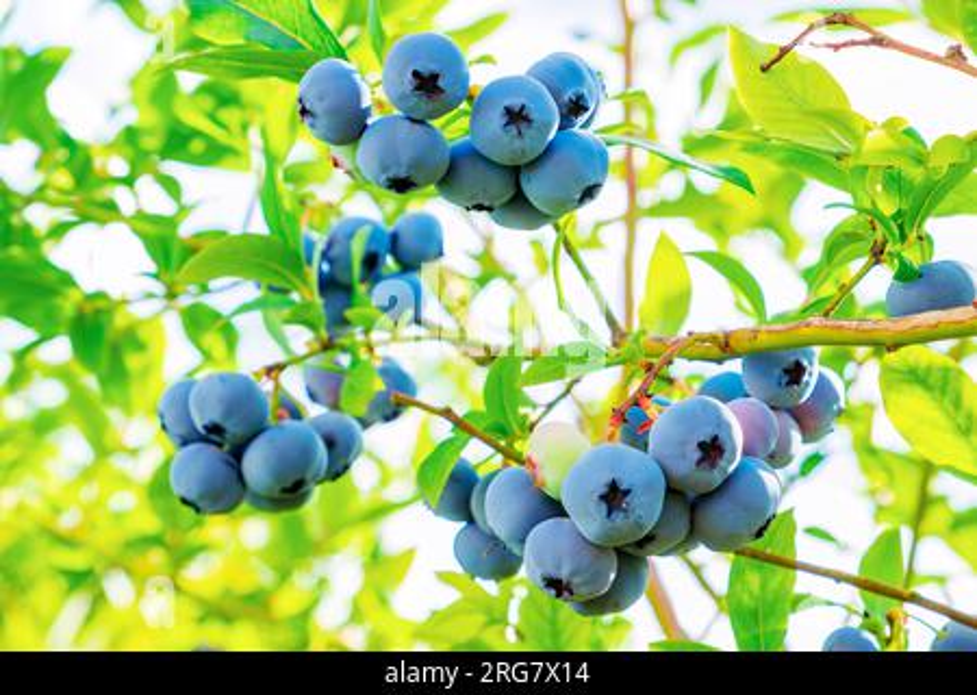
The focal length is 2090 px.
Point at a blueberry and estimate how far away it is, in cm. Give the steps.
Pixel: (615, 494)
Opposite edges: (595, 544), (632, 450)
Span in the image = sqrt((632 - 595)**2 + (544 - 450)**2) = 101 px
Physical span ~ 1.5 cm
Distance from the camera = focal length * physical span / span in the image = 2090 * 1.5 / 101 = 31.0 cm
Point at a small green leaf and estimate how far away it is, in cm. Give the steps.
Pixel: (763, 591)
Opposite edges: (750, 650), (780, 515)
Span in the image = sqrt((780 - 750)**2 + (650 - 515)**2) = 138 px
Physical span ~ 2.6 cm
Distance from the camera = focal length * physical span / span in the image = 2090 * 2.6 / 138 = 39.4 cm
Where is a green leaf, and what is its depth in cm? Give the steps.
Pixel: (246, 64)
Opposite edges: (166, 64), (315, 61)
Span in the image = sqrt((315 - 166)**2 + (64 - 61)**2) = 149 px
Physical span ~ 2.6 cm
Distance from the camera = focal length * physical span / span in the image = 2090 * 2.6 / 149 = 36.5 cm
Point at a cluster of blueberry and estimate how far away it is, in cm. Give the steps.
Pixel: (643, 485)
Opposite edges: (461, 563), (843, 398)
Span in the image = sqrt((843 - 461)**2 + (563 - 398)**2) = 416 px
Physical span ~ 6.6 cm
Distance from the camera = focal length * physical span / span in the image = 2090 * 6.6 / 416 = 33.2 cm
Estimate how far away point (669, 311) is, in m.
0.388
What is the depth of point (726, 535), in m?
0.326
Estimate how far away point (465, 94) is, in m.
0.347
